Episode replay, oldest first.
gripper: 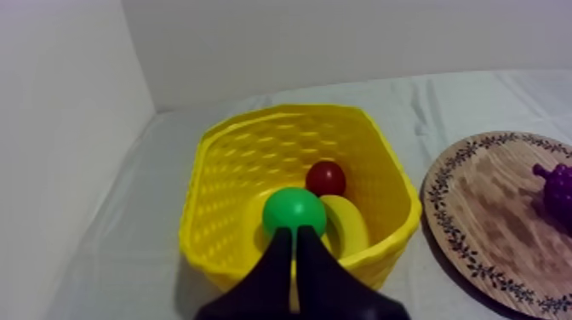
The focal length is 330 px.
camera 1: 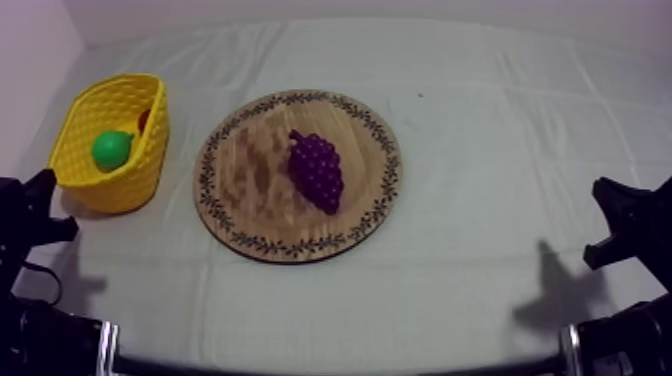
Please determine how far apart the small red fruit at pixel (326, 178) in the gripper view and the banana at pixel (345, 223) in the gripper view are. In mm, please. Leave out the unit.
73
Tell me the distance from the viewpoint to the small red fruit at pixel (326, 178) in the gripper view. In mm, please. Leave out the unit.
385
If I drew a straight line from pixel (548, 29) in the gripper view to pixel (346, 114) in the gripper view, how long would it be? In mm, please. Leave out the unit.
641
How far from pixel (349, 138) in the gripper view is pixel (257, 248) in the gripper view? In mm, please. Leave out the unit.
164
